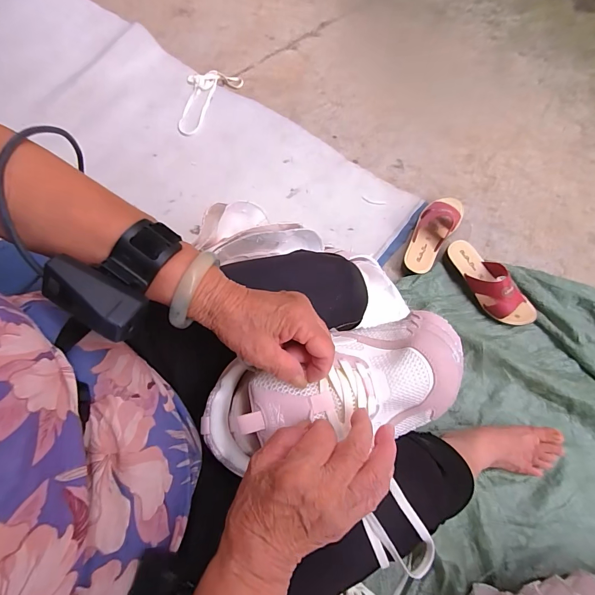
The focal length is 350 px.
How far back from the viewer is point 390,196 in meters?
0.872

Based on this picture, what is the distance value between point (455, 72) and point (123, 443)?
1.243 meters

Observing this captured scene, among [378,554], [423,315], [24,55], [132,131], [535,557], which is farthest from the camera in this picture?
[24,55]

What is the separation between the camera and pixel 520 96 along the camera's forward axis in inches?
39.46

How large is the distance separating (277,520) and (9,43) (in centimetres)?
153.5

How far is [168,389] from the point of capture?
0.343 m

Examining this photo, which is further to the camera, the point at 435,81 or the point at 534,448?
the point at 435,81

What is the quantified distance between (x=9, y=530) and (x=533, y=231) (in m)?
1.009

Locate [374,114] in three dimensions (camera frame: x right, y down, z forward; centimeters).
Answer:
(20.9, -49.8, 96.0)

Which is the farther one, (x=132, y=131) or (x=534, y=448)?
(x=132, y=131)

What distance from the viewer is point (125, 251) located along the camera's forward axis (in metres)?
0.258

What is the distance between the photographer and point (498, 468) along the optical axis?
2.091 ft

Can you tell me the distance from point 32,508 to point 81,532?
4.3cm

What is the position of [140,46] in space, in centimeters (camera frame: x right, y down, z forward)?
(-45.3, -72.5, 102.1)

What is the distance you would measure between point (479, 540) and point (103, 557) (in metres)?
0.643

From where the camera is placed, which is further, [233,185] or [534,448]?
[233,185]

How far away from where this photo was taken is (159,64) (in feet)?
3.315

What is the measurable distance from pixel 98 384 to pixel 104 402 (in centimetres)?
1.7

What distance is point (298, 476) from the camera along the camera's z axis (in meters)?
0.233

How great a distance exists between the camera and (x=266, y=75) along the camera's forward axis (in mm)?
1010

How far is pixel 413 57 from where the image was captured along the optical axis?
106.2cm

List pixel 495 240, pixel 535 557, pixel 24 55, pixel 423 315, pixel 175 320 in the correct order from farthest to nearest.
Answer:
pixel 24 55 > pixel 495 240 > pixel 535 557 > pixel 423 315 > pixel 175 320

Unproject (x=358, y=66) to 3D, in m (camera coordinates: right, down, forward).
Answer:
(0.177, -0.673, 1.028)
